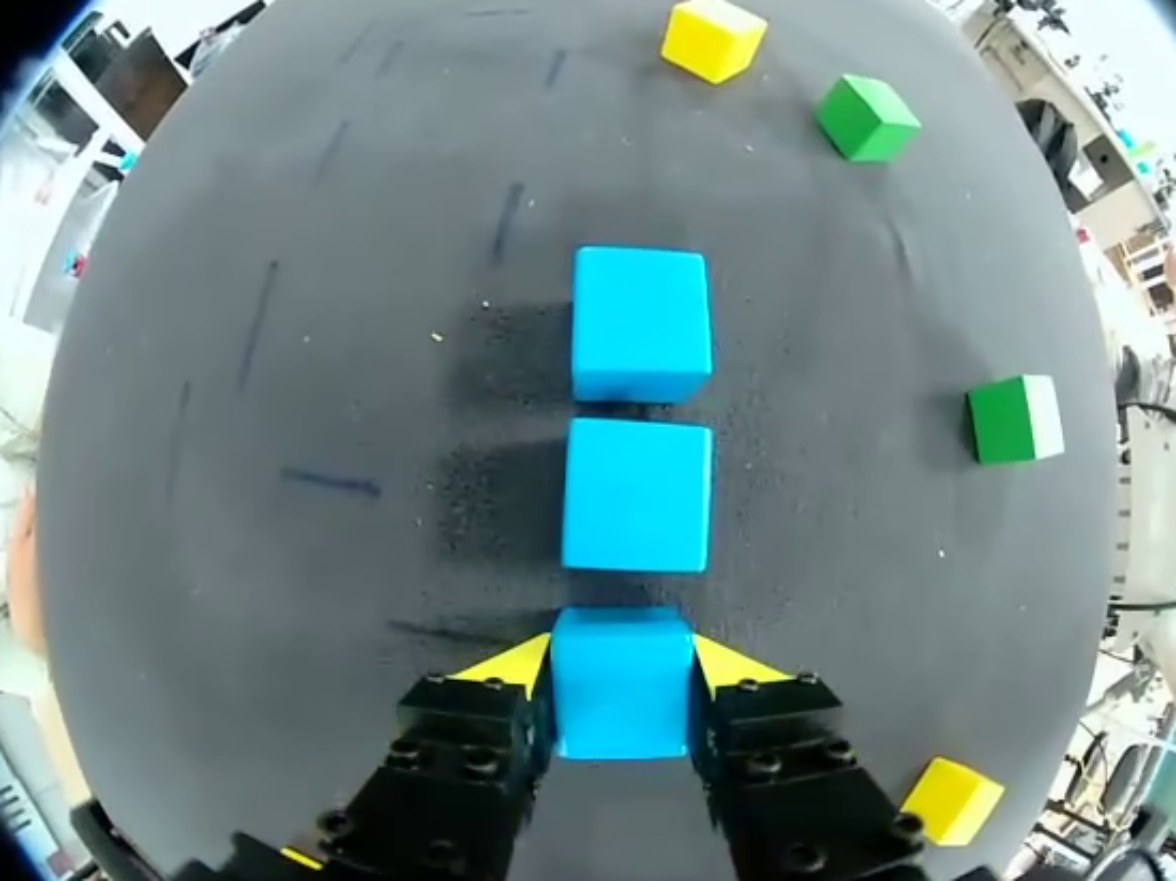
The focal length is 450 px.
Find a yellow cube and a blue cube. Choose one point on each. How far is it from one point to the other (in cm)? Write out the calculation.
Yellow cube: at (945, 787), depth ≈ 11.0 cm
Blue cube: at (639, 322), depth ≈ 9.4 cm
Gap in the image plane ≈ 20.3 cm
Depth gap = 11.0 − 9.4 = 1.6 cm
Total distance = √(gap in the image plane² + depth gap²) = √(20.3² + 1.6²) = 20.4 cm
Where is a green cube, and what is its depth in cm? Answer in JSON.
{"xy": [887, 127], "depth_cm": 11.5}
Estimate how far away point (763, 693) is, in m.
0.07
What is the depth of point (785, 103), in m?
0.14
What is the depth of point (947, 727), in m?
0.13
